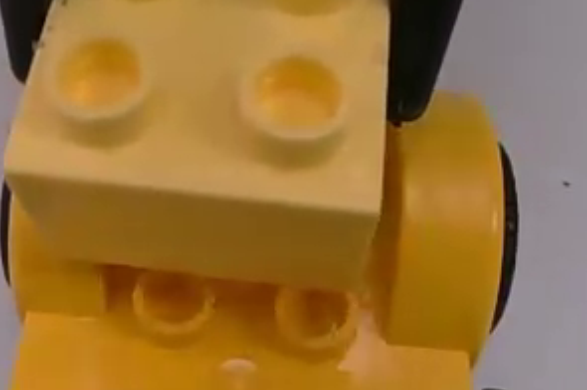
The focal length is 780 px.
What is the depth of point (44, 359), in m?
0.088
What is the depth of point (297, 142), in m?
0.064
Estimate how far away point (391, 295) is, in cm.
8.8
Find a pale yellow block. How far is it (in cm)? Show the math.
Location: (197, 134)
Edges: (31, 66), (384, 96)
Span in the image = √((384 - 31)² + (96 - 66)²) = 354 px
True span ≈ 3.2 cm
Depth = focal length × true span / span in the image = 780 × 3.2 / 354 = 7.1 cm
